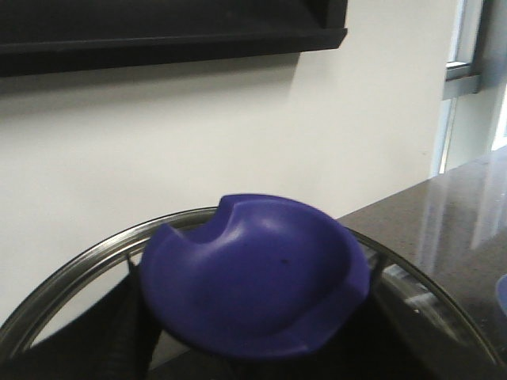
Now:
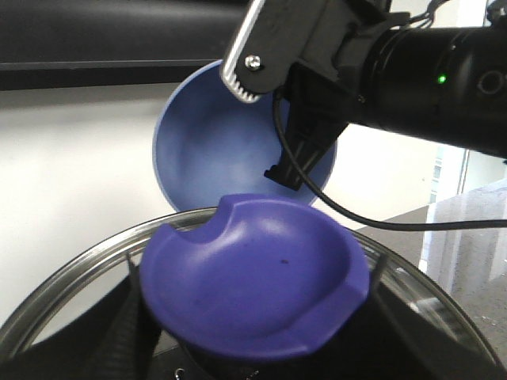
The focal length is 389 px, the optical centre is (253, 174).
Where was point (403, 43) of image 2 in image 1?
out of view
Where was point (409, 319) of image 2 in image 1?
on the gripper
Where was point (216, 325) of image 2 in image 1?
moved
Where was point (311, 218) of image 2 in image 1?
moved
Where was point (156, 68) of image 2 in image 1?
[157, 47]
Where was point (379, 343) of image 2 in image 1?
on the gripper
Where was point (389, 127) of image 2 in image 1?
moved
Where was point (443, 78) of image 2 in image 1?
out of view
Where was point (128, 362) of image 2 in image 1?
on the gripper
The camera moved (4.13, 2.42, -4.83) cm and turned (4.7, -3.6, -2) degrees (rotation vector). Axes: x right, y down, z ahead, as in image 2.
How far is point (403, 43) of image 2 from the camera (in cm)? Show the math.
In image 1: out of view, so can't triangulate
Estimated depth ≈ 19.3 cm
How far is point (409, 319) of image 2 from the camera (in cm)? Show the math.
In image 1: it moves with the camera, so can't triangulate
Estimated depth ≈ 8.9 cm
